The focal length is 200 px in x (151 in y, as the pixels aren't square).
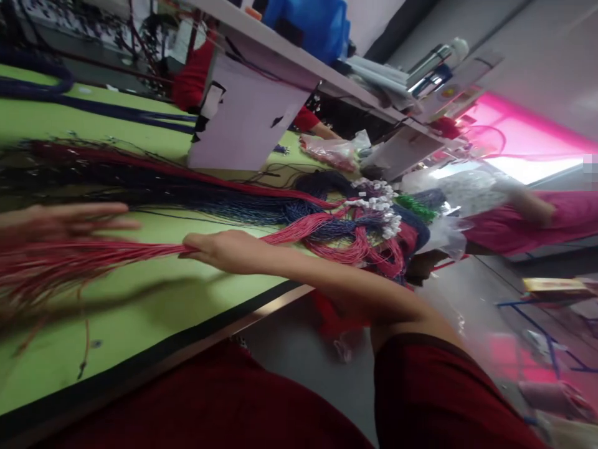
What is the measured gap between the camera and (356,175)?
1128 mm

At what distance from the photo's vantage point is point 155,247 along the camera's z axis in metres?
0.204

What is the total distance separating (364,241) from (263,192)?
0.353 m

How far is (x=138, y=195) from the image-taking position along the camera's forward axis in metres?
0.342

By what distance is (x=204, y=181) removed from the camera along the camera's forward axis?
0.444m

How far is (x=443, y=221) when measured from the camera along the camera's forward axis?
1.265 m

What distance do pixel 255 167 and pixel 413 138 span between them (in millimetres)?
881

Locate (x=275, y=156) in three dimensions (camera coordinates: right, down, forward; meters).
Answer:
(-0.096, -0.358, 0.775)

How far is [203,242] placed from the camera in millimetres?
219

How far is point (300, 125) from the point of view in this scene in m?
1.139

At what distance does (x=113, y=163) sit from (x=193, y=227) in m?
0.241

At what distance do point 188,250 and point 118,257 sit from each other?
2.70 inches

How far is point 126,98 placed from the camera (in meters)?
0.515

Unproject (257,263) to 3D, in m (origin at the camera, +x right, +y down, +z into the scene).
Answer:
(-0.048, 0.059, 0.223)

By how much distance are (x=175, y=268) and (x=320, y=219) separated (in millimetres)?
343

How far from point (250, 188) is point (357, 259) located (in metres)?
0.376

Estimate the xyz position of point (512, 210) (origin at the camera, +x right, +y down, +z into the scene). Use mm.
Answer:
(1222, -106, 1342)

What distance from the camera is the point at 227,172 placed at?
54.6 centimetres

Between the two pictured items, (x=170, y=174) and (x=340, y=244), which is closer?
(x=170, y=174)
